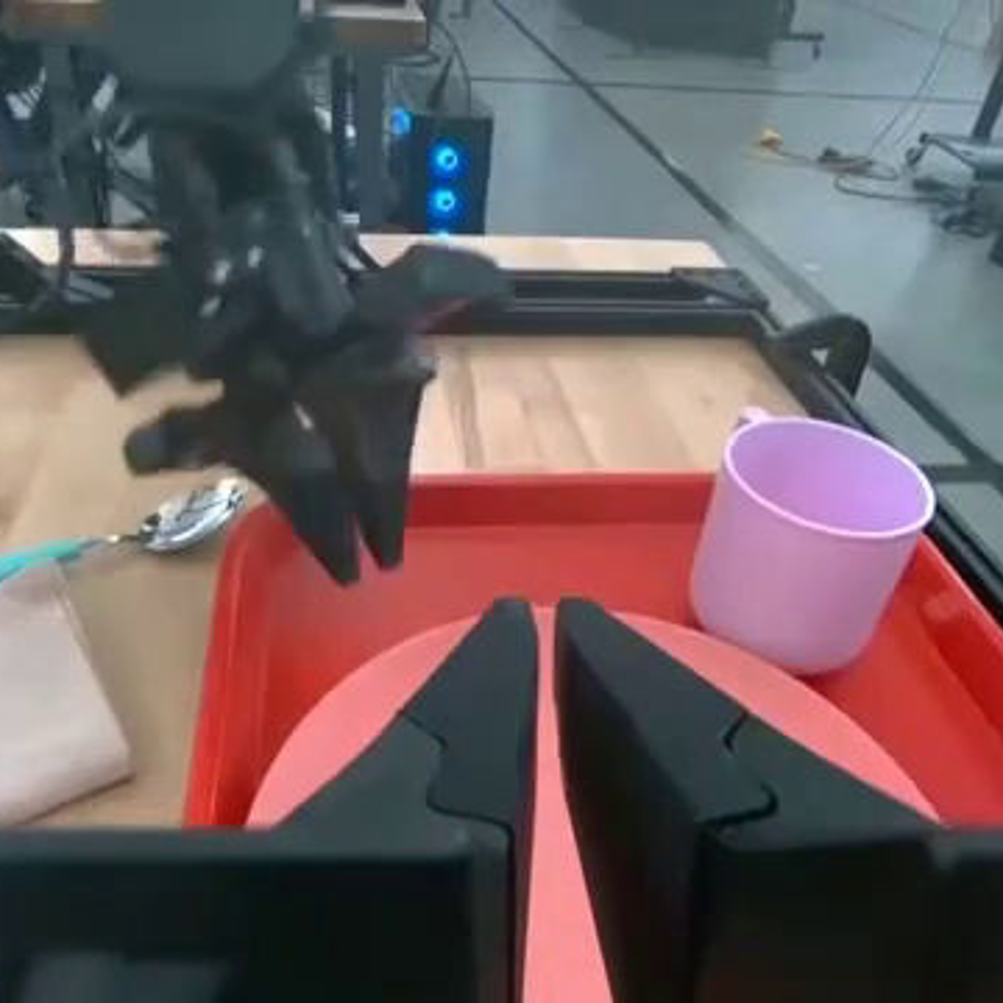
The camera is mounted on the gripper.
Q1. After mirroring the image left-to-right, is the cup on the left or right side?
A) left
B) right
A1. A)

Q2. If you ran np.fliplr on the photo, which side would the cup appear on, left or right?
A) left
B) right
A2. A)

